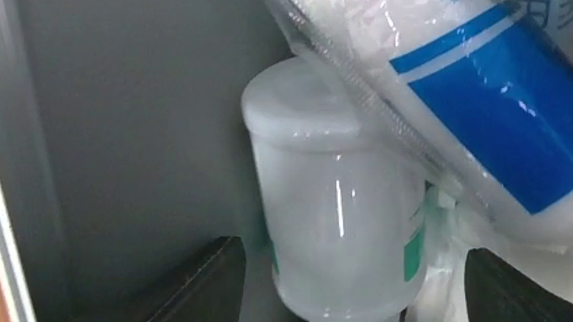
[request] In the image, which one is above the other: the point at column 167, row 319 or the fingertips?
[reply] The fingertips.
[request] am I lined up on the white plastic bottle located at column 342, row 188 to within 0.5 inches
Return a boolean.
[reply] False
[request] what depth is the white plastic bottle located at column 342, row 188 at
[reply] Around 5.3 inches.
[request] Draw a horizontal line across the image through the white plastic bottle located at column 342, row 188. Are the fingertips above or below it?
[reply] Below.
